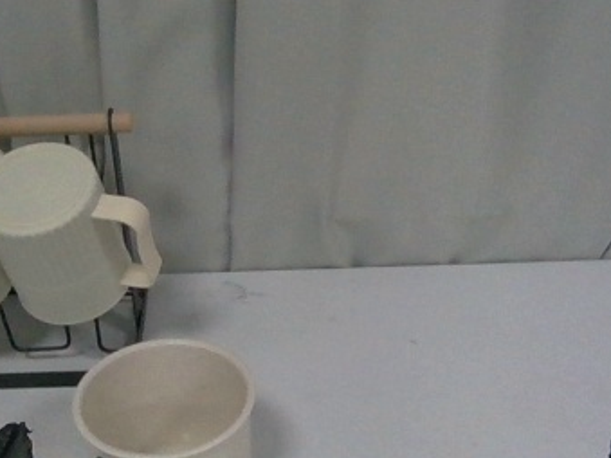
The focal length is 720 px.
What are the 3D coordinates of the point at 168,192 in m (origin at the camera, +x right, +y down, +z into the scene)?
(-0.111, -0.030, 0.575)

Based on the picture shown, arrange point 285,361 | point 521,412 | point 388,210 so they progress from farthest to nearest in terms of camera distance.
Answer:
point 388,210 → point 285,361 → point 521,412

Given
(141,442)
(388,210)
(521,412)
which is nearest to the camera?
(141,442)

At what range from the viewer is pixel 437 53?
0.536m

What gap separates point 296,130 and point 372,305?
15.8 cm

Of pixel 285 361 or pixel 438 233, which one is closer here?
pixel 285 361

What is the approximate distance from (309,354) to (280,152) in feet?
0.514

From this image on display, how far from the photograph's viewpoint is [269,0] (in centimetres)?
49.3

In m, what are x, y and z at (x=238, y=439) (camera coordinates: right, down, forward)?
(-0.033, 0.104, 0.349)

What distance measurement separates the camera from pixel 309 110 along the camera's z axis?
1.785 feet

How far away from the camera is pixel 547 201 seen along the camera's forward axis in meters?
0.619

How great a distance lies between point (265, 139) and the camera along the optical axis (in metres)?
0.553

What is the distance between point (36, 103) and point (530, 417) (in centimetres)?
41.0

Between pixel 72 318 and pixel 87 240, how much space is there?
6.7 cm

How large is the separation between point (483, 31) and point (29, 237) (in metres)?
0.345

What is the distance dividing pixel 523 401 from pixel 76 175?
333mm

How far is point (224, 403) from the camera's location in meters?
0.398

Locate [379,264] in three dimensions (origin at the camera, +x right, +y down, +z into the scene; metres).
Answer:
(0.065, 0.032, 0.650)

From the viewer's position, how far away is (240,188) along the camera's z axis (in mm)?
577

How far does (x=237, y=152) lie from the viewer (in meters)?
0.556

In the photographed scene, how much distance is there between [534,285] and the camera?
0.631 metres

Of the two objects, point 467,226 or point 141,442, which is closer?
point 141,442

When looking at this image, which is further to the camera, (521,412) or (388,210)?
(388,210)
